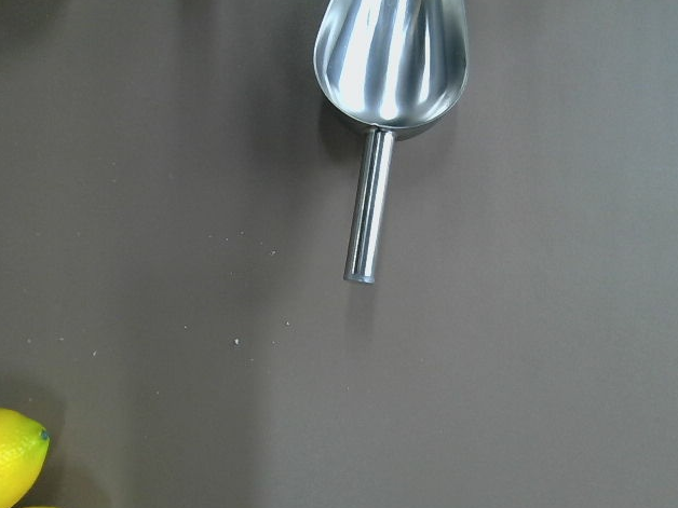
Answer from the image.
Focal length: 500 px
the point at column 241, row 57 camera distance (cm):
35.4
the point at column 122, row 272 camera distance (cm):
34.8
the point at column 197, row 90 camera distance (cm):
35.3
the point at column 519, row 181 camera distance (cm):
35.5
